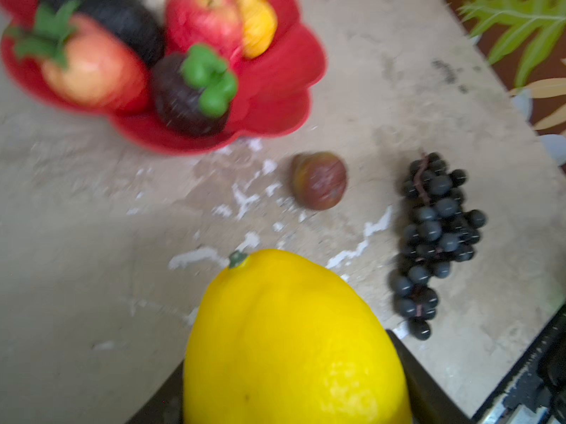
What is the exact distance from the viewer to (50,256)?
0.176m

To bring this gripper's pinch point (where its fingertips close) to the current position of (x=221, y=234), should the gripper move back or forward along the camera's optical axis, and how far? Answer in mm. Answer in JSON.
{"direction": "forward", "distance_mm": 115}

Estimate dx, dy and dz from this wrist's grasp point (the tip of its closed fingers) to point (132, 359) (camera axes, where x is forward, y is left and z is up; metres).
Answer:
(0.073, 0.106, -0.042)

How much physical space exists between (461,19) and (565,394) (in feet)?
2.309

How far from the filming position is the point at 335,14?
36.7 centimetres

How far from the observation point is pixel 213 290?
0.246 ft

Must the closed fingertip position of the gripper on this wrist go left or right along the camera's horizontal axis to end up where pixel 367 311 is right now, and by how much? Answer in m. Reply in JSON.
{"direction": "right", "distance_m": 0.020}

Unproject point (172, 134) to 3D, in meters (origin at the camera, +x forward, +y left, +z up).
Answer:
(0.199, 0.088, 0.059)

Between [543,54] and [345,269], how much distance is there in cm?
60.8

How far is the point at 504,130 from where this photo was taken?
15.40 inches

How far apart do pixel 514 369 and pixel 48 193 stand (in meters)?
0.458

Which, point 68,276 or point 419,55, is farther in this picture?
point 419,55

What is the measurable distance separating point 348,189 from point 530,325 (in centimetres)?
26.9

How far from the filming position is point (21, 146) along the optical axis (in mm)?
194

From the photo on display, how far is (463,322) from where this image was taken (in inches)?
9.52

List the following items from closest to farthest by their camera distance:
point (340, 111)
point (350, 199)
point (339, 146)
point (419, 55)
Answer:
point (350, 199)
point (339, 146)
point (340, 111)
point (419, 55)

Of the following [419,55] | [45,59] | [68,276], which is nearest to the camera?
[45,59]

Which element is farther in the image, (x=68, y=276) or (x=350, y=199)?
(x=350, y=199)

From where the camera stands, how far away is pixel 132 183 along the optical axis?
205 mm

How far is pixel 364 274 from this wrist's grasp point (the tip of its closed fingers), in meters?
0.155

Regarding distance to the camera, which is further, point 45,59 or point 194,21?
point 194,21

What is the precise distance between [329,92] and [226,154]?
16.3 centimetres

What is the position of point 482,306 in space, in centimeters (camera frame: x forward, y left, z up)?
(25.5, -22.7, -10.1)

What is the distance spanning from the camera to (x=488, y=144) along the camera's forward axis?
0.364 m

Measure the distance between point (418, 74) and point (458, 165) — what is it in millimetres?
160

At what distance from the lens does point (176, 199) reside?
0.209 metres

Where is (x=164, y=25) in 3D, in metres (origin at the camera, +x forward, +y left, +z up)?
(0.214, 0.102, 0.152)
